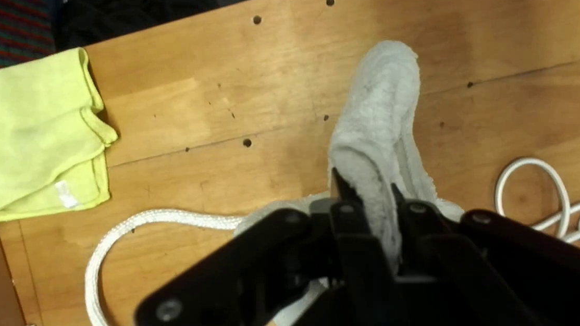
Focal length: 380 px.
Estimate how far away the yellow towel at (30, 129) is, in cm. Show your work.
True size ≈ 17.7 cm
Edge pixels: (21, 64), (43, 214)
Size in pixels = √((43 − 21)² + (214 − 64)²) = 152 px
Depth = focal length × true size / size in pixels = 380 × 17.7 / 152 = 44.2 cm
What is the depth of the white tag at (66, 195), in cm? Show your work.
True size ≈ 3.4 cm
Edge pixels: (58, 181), (73, 207)
Size in pixels = √((73 − 58)² + (207 − 181)²) = 30 px
Depth = focal length × true size / size in pixels = 380 × 3.4 / 30 = 43.1 cm
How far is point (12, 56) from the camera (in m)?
1.082
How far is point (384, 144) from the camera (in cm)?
15.7
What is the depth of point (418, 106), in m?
0.391
